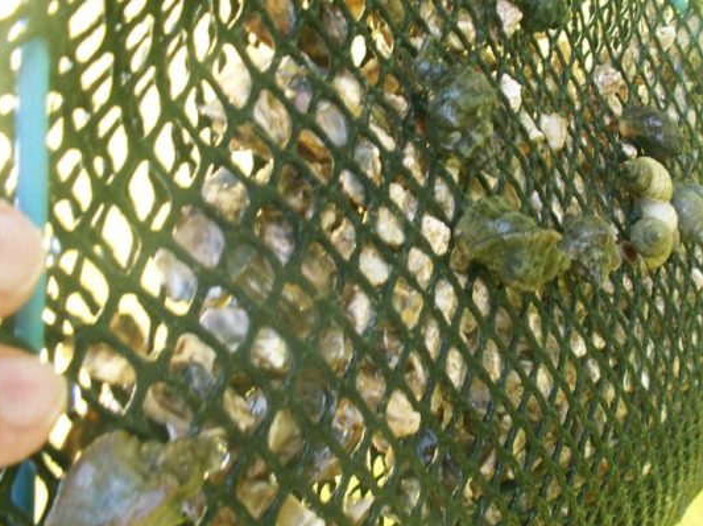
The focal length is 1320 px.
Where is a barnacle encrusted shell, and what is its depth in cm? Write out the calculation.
Location: (508, 245)
Endpoints: (458, 220), (562, 272)
Apparent size = √((562 - 458)² + (272 - 220)²) = 116 px
Real size ≈ 2.6 cm
Distance = focal length × real size / apparent size = 1320 × 2.6 / 116 = 29.6 cm
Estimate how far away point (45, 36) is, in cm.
23.0
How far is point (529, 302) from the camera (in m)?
0.315
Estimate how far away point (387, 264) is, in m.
0.278
